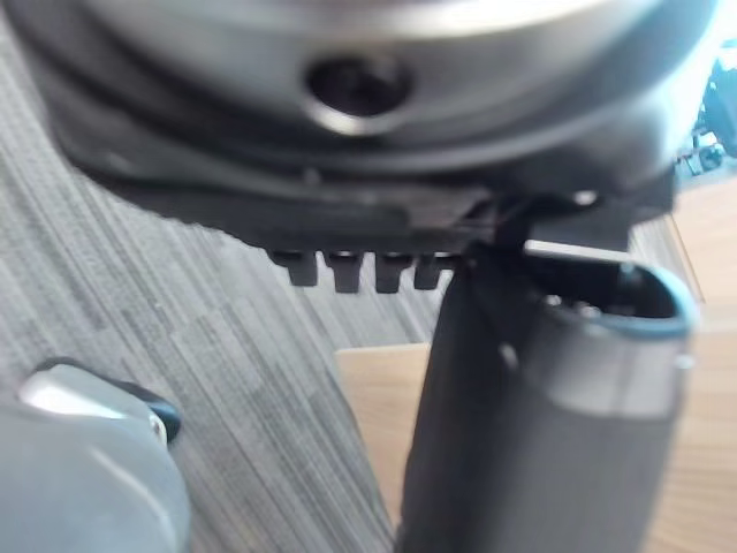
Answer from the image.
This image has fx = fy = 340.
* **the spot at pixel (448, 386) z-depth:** 6.2cm
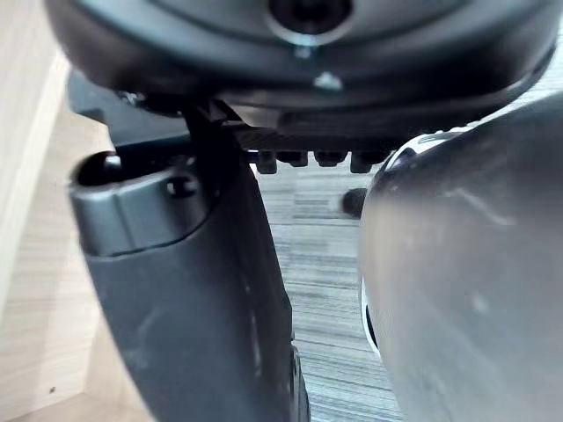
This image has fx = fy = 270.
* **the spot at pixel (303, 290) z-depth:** 61.1cm
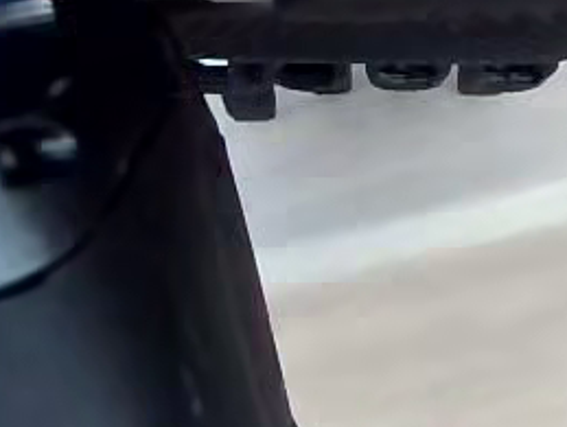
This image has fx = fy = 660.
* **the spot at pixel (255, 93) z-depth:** 10.0cm
